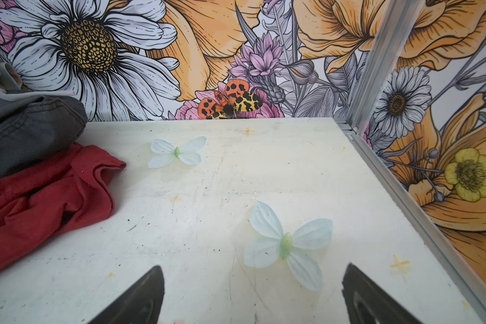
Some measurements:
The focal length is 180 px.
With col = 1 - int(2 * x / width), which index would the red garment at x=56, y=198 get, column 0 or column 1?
column 1
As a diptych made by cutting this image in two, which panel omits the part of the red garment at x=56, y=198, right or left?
right
